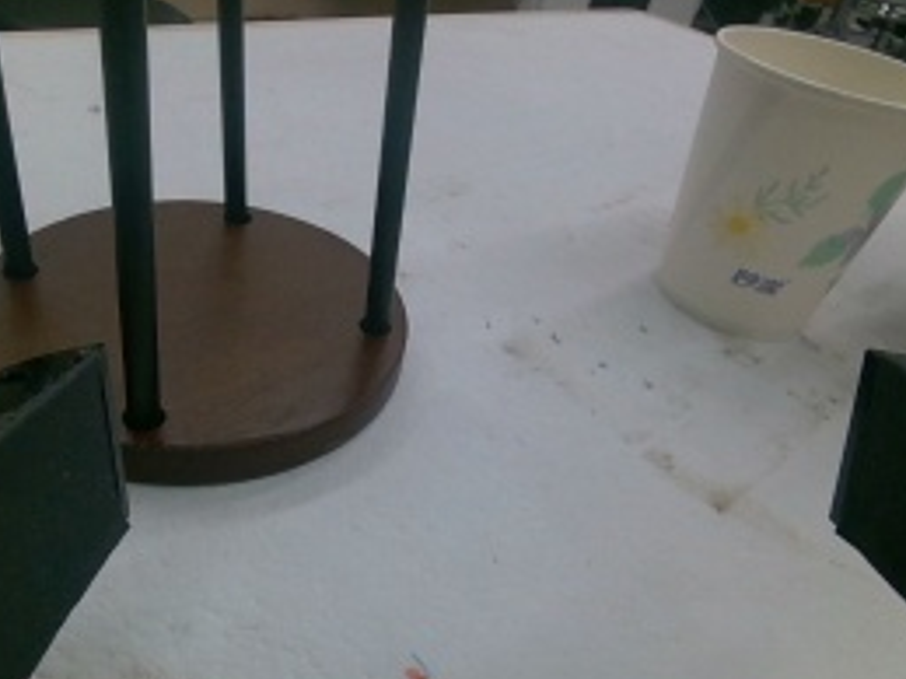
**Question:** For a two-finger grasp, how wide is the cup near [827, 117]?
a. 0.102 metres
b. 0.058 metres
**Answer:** b.

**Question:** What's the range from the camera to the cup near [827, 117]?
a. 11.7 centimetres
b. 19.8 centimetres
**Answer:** b.

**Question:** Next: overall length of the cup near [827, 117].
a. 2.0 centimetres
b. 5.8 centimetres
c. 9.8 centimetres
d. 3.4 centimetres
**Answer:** c.

